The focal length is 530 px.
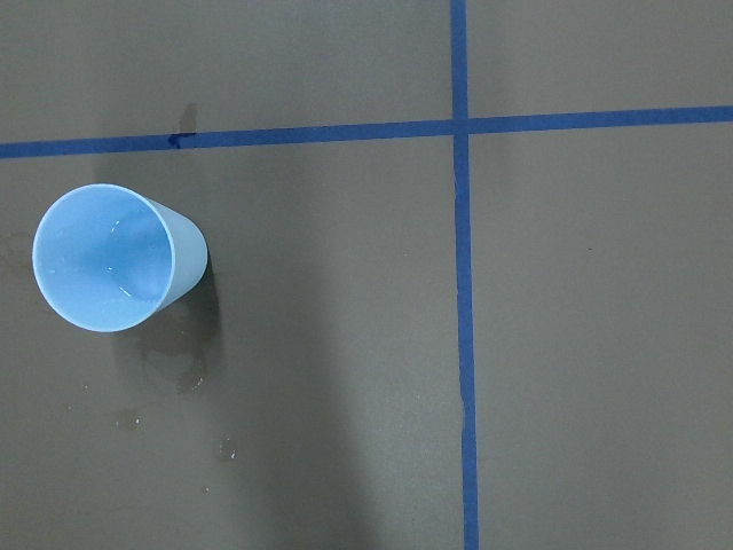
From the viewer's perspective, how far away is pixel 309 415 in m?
0.367

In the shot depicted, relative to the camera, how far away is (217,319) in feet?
1.191

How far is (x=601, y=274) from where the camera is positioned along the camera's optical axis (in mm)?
352

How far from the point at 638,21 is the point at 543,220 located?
139 millimetres

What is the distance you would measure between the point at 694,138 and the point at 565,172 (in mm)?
86

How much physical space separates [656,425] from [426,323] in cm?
17.2

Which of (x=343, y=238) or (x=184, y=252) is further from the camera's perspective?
(x=343, y=238)

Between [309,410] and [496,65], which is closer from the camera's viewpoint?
[496,65]

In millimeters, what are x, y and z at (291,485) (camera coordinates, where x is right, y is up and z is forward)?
(-53, -150, 372)

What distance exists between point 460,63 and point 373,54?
5.7cm

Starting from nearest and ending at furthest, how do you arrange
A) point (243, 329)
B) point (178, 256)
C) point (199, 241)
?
1. point (178, 256)
2. point (199, 241)
3. point (243, 329)

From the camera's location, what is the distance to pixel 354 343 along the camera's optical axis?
361 mm

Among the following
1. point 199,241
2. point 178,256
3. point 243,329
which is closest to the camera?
point 178,256

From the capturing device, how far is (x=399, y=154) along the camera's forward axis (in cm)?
34.9

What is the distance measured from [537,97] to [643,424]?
23.1 cm

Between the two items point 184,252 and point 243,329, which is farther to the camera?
point 243,329

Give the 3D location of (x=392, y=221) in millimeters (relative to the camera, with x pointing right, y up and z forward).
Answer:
(17, 34, 353)

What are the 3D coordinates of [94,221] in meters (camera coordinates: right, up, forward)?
(-0.161, 0.030, 0.313)

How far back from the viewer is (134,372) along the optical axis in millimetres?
368

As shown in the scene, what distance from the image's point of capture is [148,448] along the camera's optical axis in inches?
14.68

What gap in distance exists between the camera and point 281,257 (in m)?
0.358

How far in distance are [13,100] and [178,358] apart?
0.206 meters

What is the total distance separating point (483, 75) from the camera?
1.123 feet
